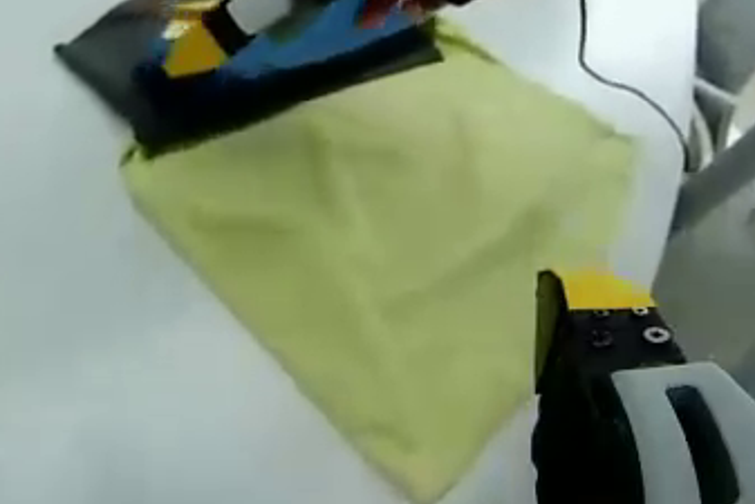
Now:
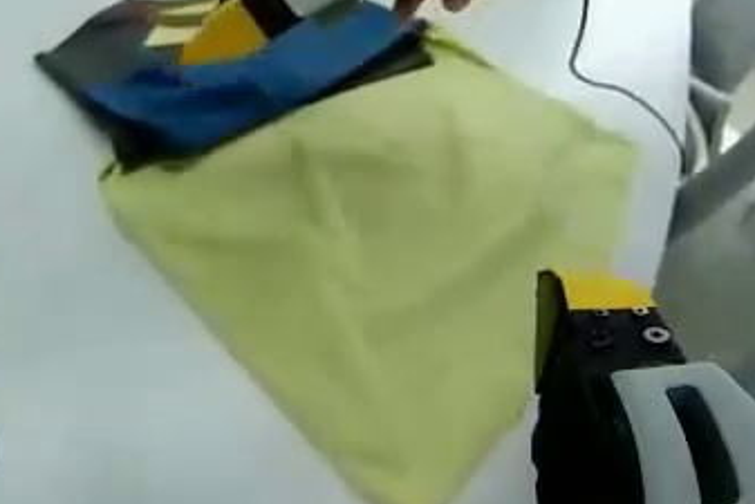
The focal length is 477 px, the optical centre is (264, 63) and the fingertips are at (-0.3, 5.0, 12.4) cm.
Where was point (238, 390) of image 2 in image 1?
[255, 370]
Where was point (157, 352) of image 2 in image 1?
[177, 335]
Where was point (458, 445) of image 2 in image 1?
[465, 425]
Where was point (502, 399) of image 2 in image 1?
[506, 388]
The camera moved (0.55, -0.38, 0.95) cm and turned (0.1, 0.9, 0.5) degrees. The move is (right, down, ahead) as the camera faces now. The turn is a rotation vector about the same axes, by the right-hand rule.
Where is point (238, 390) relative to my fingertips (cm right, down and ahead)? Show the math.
Same point in image 1: (255, 370)
Lens distortion: too large to triangulate
Depth by eye ~ 16.0 cm
Right of the camera ~ -1.0 cm
Down from the camera ~ 13.3 cm
From the fingertips = (right, down, depth) - fingertips = (-1.0, 13.3, 16.0) - (-0.3, 5.0, 12.4) = (-0.7, 8.3, 3.6) cm
Between the fingers? no
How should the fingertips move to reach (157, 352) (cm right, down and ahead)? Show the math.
Same point in image 1: (177, 335)
Lens distortion: too large to triangulate
Depth by eye ~ 17.1 cm
Right of the camera ~ -4.5 cm
Down from the camera ~ 12.2 cm
From the fingertips = (right, down, depth) - fingertips = (-4.5, 12.2, 17.1) - (-0.3, 5.0, 12.4) = (-4.2, 7.2, 4.7) cm
Between the fingers? no
